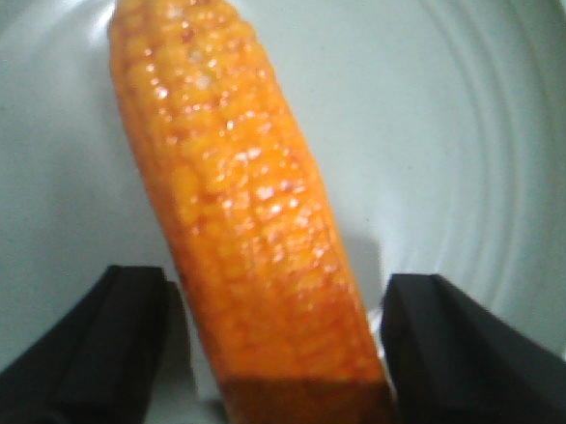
The spot at pixel (92, 98) appears at a camera distance of 12.6 cm.
Along the camera's viewing axis, the spot at pixel (160, 103) is 9.4 cm out.
The distance separating the spot at pixel (149, 188) and the spot at pixel (44, 302) is roughly 5.3 cm.
